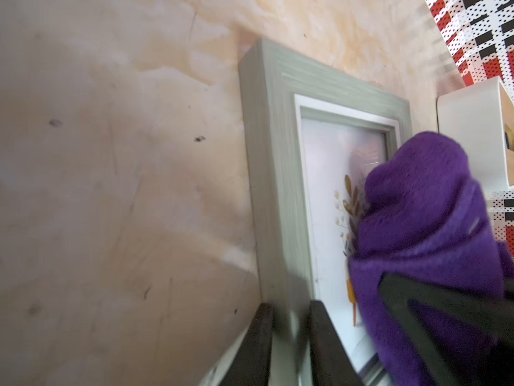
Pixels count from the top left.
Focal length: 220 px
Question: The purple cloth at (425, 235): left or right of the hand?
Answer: Right.

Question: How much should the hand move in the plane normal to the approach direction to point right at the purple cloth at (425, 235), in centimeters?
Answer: Right by 7.0cm, up by 2.0cm.

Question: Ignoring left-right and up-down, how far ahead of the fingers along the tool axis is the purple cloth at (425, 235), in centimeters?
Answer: 2.5cm.

